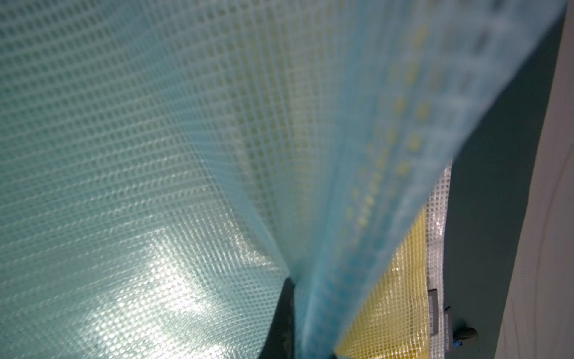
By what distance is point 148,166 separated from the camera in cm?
7.5

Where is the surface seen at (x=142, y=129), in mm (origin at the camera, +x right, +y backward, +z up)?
(-52, -72, 16)

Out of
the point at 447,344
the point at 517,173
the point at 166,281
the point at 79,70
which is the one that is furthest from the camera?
the point at 447,344

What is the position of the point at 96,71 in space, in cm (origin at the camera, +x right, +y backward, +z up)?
(-6.2, -6.5, 3.3)

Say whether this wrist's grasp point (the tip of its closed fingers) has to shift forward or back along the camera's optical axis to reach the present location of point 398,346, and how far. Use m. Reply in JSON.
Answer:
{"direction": "forward", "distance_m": 0.049}

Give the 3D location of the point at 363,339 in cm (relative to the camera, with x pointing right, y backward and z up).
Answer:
(5.3, -14.1, -10.5)

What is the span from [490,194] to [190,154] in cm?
19.1

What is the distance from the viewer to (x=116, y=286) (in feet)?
0.270

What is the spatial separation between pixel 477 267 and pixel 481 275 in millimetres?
12

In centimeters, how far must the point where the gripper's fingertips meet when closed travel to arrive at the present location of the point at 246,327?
4.2

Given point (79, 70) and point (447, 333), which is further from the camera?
point (447, 333)

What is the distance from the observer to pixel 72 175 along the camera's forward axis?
0.071 metres

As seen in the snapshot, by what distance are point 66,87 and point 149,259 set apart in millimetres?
63

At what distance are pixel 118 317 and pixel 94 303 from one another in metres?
0.011

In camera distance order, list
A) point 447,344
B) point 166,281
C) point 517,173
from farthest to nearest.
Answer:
point 447,344 > point 517,173 > point 166,281

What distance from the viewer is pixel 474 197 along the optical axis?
0.137m

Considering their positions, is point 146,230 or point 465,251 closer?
point 146,230

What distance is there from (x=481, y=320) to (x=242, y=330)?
212 mm

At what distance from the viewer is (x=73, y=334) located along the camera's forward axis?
0.271ft

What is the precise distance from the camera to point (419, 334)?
14.4 cm

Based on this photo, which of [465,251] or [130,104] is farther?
[465,251]

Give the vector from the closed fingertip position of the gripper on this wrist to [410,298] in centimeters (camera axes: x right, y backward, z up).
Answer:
(7.9, -4.3, -2.6)

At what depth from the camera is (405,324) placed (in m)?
0.141

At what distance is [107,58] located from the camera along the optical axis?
0.214ft

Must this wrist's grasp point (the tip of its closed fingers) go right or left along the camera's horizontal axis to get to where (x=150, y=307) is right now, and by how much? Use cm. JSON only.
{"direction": "left", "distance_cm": 6.6}

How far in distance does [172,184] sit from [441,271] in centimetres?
18.0

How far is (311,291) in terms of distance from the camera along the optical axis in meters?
0.114
